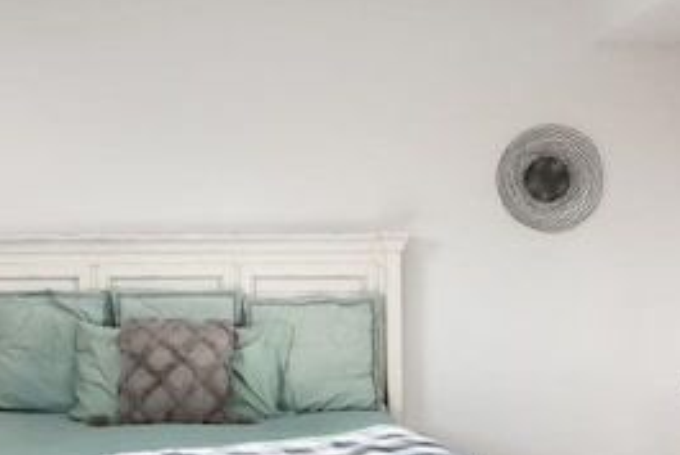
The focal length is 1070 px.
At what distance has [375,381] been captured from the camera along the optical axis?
4238mm

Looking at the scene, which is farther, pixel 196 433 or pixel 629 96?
pixel 629 96

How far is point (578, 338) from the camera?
4.62 meters

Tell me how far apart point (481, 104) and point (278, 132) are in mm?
858

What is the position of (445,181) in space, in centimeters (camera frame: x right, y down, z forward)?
(43, -19, 460)

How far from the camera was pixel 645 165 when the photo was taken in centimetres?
473

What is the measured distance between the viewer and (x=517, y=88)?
468cm

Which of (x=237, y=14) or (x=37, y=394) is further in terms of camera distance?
(x=237, y=14)

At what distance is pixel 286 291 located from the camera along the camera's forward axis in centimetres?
437

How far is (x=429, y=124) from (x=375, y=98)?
25 cm

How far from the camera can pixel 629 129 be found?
4.73 metres

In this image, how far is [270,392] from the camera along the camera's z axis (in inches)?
153

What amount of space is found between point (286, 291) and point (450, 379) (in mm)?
794

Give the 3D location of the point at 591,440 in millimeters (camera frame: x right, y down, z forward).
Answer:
(1046, 901, 4595)

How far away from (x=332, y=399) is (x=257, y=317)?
0.44m

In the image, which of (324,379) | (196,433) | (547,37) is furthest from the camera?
(547,37)

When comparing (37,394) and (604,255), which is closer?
(37,394)

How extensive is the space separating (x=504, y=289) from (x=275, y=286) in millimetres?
971

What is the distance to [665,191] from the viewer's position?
4.74m

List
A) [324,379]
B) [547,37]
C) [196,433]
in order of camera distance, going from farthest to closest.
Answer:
[547,37]
[324,379]
[196,433]

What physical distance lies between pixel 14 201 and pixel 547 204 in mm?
2236

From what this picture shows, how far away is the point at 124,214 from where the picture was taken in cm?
443

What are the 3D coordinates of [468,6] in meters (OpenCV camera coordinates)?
(0.52, -0.91, 4.69)
